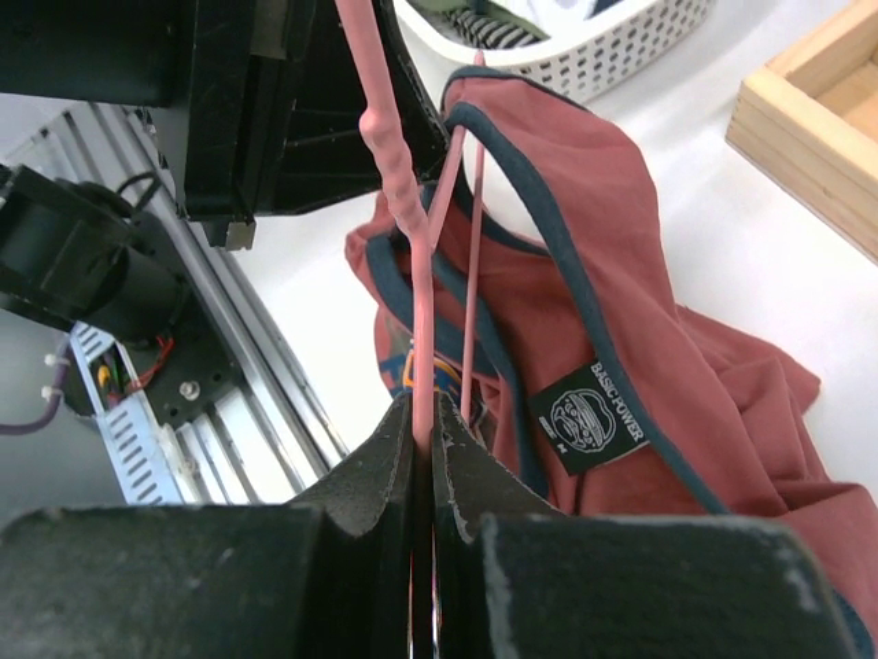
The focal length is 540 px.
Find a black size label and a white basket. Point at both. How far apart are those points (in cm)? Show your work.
Black size label: at (583, 415), depth ≈ 22.5 cm
White basket: at (618, 41), depth ≈ 32.3 cm
Gap in the image plane ≈ 21.7 cm
Depth gap = 32.3 − 22.5 = 9.8 cm
Distance = √(gap in the image plane² + depth gap²) = √(21.7² + 9.8²) = 23.8 cm
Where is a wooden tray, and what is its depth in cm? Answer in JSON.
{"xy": [803, 124], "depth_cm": 28.1}
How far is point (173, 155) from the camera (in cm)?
12.3
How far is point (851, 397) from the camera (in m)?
0.276
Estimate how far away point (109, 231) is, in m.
0.323
